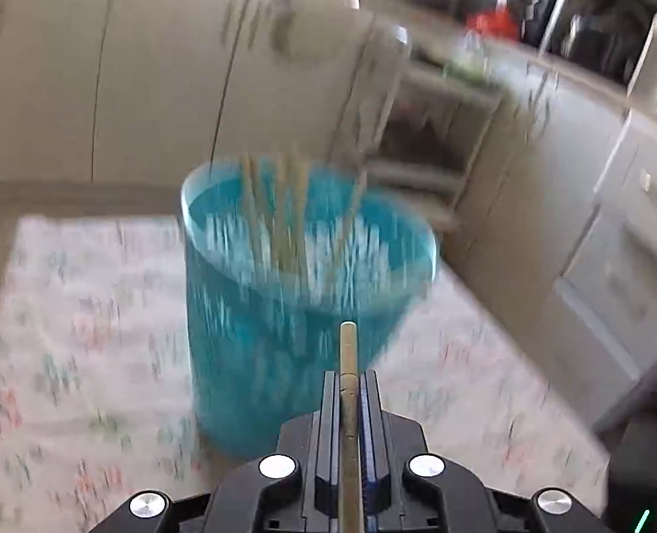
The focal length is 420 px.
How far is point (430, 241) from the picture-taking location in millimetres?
219

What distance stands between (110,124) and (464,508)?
1254mm

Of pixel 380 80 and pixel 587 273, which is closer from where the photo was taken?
pixel 587 273

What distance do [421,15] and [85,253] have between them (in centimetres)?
116.5

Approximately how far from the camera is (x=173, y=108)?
1.069m

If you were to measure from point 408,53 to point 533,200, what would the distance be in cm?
50.3

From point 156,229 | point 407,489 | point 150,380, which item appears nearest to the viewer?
point 407,489

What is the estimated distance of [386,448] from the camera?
3.47 inches

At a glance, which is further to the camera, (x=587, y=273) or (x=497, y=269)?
(x=497, y=269)

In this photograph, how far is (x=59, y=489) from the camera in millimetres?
183

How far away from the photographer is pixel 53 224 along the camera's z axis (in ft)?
1.235

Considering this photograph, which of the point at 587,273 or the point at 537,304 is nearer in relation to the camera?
the point at 587,273

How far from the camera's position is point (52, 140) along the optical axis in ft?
3.250

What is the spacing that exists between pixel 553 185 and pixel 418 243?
35.72 inches

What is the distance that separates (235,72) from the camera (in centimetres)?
105.9

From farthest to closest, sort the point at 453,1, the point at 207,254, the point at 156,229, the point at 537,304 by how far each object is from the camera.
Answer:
the point at 453,1
the point at 537,304
the point at 156,229
the point at 207,254

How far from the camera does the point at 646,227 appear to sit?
2.120 ft

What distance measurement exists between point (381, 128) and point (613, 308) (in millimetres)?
735

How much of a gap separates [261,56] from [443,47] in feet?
1.666

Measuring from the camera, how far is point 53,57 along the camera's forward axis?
0.847m

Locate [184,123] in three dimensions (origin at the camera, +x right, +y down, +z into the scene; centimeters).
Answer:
(-41.7, -41.5, 111.0)

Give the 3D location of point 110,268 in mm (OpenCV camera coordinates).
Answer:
(-204, 1, 354)

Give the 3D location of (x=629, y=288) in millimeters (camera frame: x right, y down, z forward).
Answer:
(648, 44, 730)
